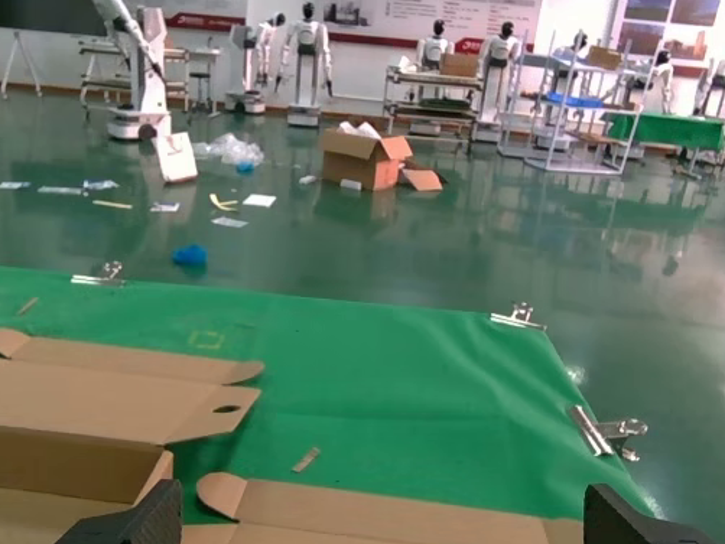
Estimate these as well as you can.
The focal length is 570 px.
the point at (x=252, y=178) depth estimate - 14.5 ft
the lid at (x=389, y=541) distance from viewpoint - 1.4 ft
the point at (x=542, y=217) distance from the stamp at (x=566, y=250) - stamp not visible
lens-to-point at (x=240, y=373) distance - 2.0 ft
